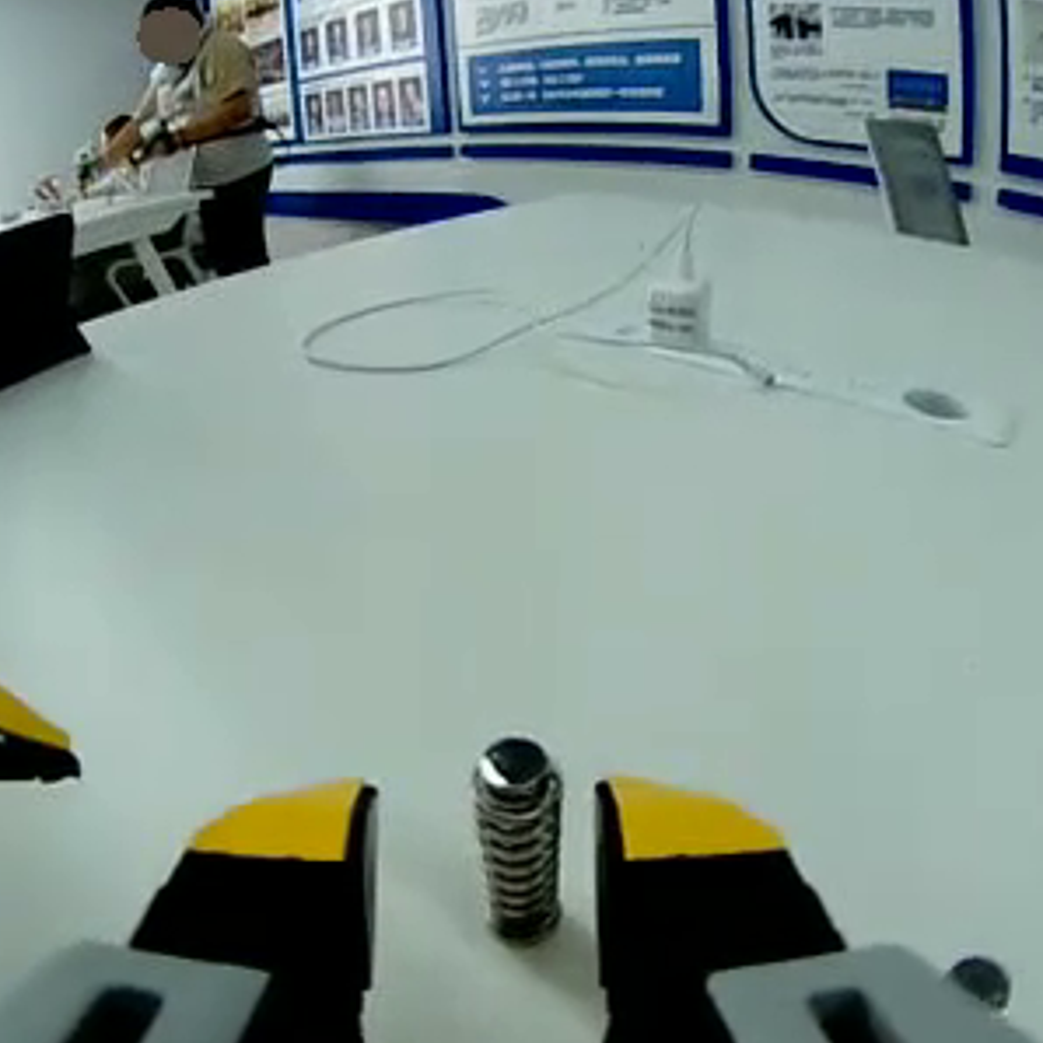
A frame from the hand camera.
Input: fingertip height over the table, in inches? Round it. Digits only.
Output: 2
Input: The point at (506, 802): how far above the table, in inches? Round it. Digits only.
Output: 2
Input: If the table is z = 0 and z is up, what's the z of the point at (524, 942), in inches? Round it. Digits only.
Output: 0
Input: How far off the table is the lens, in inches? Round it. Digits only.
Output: 6
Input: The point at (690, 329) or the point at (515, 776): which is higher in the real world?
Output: point at (515, 776)
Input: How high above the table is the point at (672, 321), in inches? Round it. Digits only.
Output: 1
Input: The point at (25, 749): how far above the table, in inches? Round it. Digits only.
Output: 3
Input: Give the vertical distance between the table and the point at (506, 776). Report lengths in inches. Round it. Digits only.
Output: 2
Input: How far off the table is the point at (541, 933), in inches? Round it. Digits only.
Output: 0
